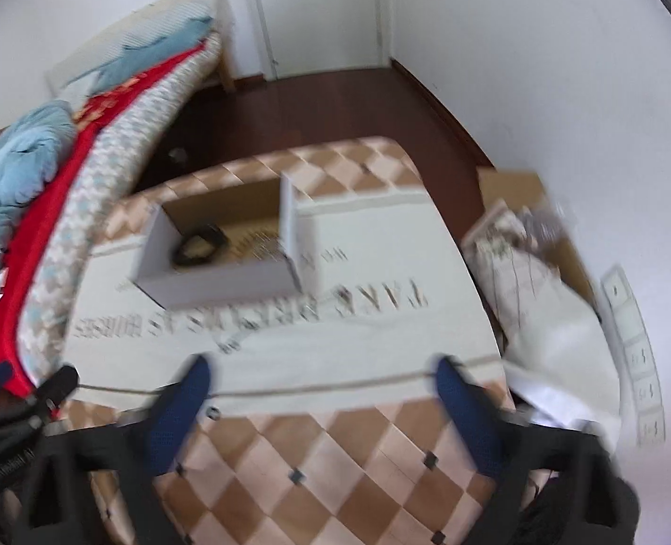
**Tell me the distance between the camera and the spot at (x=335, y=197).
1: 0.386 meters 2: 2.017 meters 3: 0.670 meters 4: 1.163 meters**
1: 0.386 meters

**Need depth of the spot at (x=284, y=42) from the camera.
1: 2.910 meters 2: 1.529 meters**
2: 1.529 meters

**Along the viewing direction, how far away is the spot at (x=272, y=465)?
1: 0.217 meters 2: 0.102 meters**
1: 0.217 meters

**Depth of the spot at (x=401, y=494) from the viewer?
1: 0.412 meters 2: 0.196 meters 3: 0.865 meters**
2: 0.196 meters

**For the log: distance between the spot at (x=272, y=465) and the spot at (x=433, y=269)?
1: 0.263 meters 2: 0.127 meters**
1: 0.263 meters

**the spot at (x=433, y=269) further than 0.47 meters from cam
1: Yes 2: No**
2: No

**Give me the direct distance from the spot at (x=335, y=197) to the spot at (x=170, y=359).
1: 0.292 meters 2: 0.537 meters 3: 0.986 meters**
1: 0.292 meters

